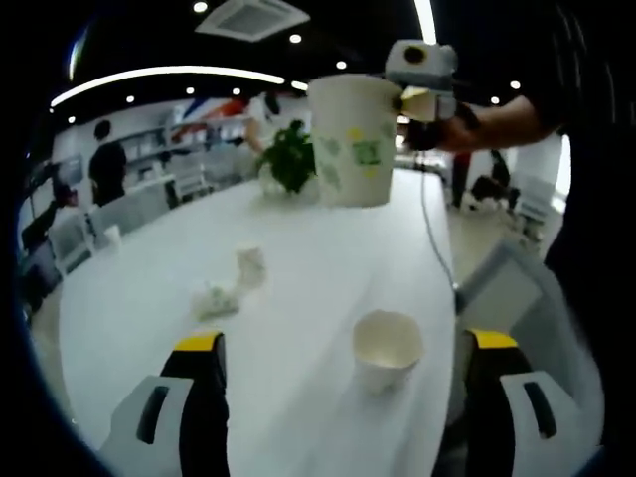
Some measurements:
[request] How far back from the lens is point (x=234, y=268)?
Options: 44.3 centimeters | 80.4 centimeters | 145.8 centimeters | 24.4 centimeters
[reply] 44.3 centimeters
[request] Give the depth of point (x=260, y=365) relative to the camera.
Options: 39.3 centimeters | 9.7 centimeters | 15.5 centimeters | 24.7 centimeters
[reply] 24.7 centimeters
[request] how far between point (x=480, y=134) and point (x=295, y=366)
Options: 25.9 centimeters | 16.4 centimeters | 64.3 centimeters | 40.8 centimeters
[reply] 40.8 centimeters
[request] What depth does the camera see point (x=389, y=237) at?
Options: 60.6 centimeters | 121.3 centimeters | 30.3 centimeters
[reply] 60.6 centimeters
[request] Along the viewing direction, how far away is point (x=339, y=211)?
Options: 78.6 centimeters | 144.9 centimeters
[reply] 78.6 centimeters
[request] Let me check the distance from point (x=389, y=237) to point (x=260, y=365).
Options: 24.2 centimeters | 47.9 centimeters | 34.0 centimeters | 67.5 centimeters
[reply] 47.9 centimeters
